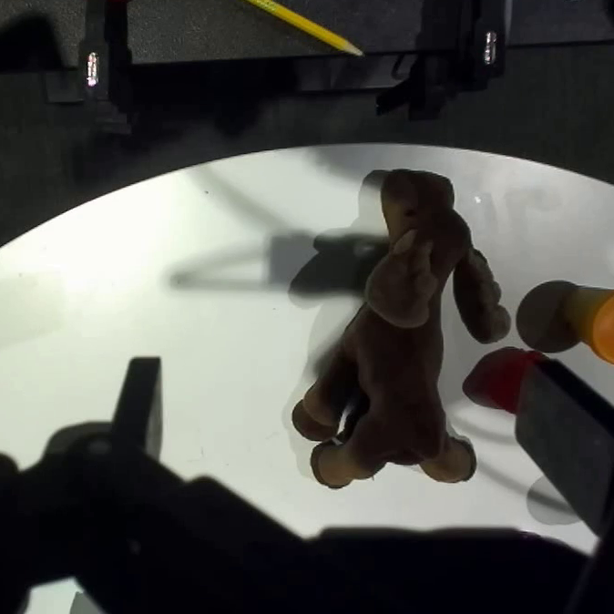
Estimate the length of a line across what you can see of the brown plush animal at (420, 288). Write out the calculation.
Actual size ≈ 19.2 cm
Edge pixels: (376, 471), (447, 179)
Apparent size = √((447 - 376)² + (471 - 179)²) = 301 px
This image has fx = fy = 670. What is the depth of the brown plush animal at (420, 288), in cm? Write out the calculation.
Distance = focal length × actual size / apparent size = 670 × 19.2 / 301 = 42.7 cm
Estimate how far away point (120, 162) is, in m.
1.15
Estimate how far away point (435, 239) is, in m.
0.41
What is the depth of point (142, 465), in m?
0.11
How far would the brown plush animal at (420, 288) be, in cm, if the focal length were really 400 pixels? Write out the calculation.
Distance = focal length × actual size / apparent size = 400 × 19.2 / 301 = 25.5 cm
